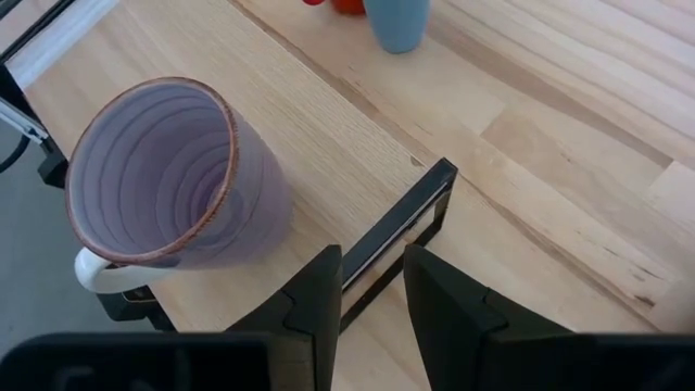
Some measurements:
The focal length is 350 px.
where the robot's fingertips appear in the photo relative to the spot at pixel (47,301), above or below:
above
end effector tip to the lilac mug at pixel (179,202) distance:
6 inches
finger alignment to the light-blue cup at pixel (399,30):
right 2 inches / up 4 inches
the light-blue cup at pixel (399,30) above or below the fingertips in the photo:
above
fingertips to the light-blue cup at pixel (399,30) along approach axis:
13 inches
